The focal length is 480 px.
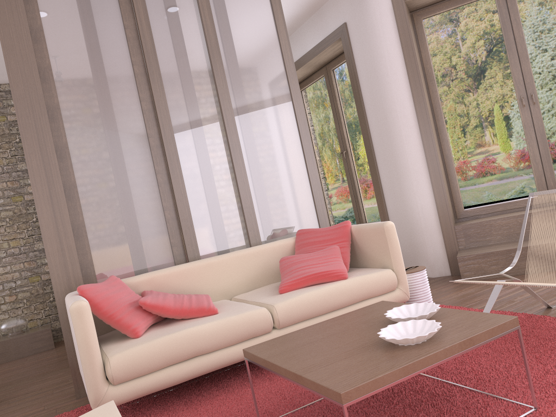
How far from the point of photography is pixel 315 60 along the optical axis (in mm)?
6106

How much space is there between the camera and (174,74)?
3987 millimetres

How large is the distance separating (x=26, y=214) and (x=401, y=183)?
4.46 meters

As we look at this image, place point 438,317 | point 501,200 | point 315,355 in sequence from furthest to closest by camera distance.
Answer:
1. point 501,200
2. point 438,317
3. point 315,355

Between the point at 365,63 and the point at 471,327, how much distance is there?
153 inches

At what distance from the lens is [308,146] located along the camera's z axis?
441cm

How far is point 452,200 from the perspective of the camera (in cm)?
510

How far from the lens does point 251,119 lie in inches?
165

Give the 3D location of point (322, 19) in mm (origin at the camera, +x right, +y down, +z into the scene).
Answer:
(532, -2239, 5714)

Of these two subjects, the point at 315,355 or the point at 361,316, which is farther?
the point at 361,316

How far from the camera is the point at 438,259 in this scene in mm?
4845

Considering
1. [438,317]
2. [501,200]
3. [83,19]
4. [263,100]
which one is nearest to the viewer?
[438,317]

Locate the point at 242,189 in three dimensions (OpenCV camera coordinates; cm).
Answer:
(-30, -16, 408)

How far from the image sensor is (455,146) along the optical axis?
5.04 m

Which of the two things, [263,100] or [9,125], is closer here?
[263,100]

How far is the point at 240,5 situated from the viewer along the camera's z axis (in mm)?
4261

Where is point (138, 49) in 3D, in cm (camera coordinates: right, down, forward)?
(-113, -129, 391)

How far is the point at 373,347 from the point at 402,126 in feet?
11.2

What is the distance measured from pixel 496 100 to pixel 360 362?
400 centimetres

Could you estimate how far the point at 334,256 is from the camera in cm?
353

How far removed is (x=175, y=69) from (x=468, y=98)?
2973mm

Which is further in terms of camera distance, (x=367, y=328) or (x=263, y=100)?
(x=263, y=100)

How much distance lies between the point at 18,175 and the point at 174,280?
138 inches
